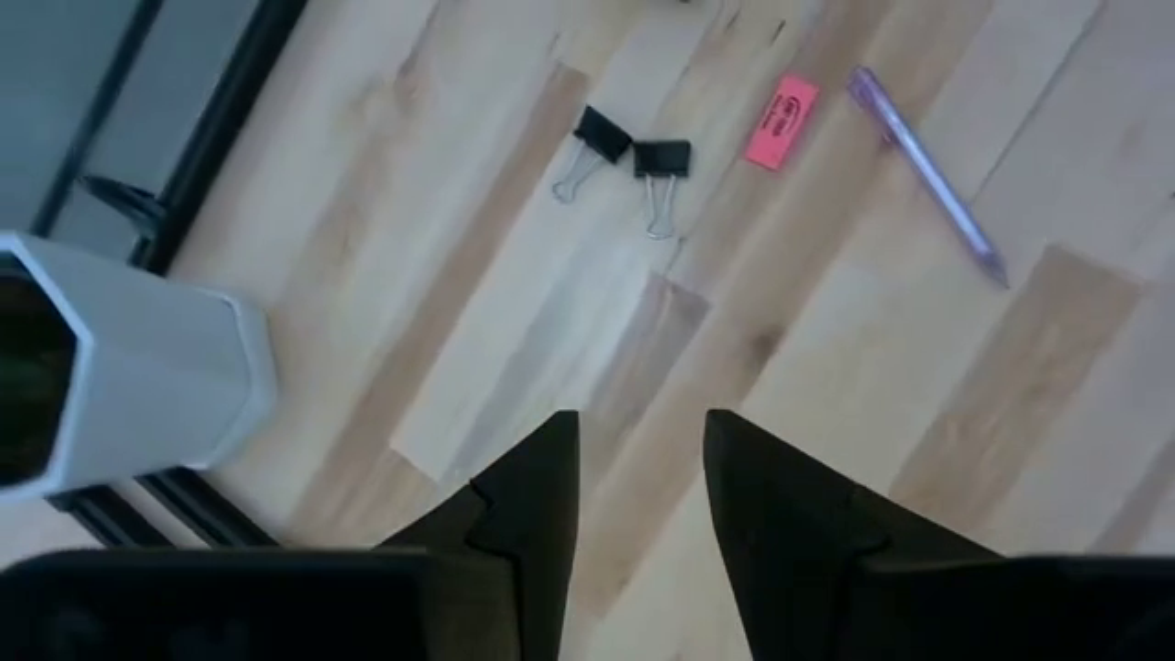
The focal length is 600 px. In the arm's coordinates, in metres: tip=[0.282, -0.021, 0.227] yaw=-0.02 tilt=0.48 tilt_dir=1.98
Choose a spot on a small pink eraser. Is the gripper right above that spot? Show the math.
Small pink eraser: pixel (773, 138)
Going straight down, the gripper lands at: (698, 405)
Offset right in the picture ≈ 0.045 m
Offset up in the picture ≈ 0.151 m
Picture right, in the arm's axes = (cos(yaw), sin(yaw)) = (cos(-0.02), sin(-0.02)) = (1.000, -0.020)
Picture up, in the arm's axes = (-sin(yaw), cos(yaw)) = (0.020, 1.000)
Move = offset right × picture right + offset up × picture up = 0.045 × (1.000, -0.020) + 0.151 × (0.020, 1.000) = (0.048, 0.150) m
Goal = tip + move = (0.282, -0.021) + (0.048, 0.150) = (0.330, 0.129) m
Length of the move = √(0.048² + 0.150²) = 0.157 m
Lined up (within 0.02 m)? 0.157 ≥ 0.02, so no
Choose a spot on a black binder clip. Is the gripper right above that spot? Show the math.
Black binder clip: pixel (601, 136)
Going straight down, the gripper lands at: (698, 405)
Offset right in the picture ≈ -0.055 m
Offset up in the picture ≈ 0.161 m
Picture right, in the arm's axes = (cos(yaw), sin(yaw)) = (cos(-0.02), sin(-0.02)) = (1.000, -0.020)
Picture up, in the arm's axes = (-sin(yaw), cos(yaw)) = (0.020, 1.000)
Move = offset right × picture right + offset up × picture up = -0.055 × (1.000, -0.020) + 0.161 × (0.020, 1.000) = (-0.052, 0.162) m
Goal = tip + move = (0.282, -0.021) + (-0.052, 0.162) = (0.230, 0.141) m
Length of the move = √((-0.052)² + 0.162²) = 0.170 m
Lined up (within 0.02 m)? 0.170 ≥ 0.02, so no
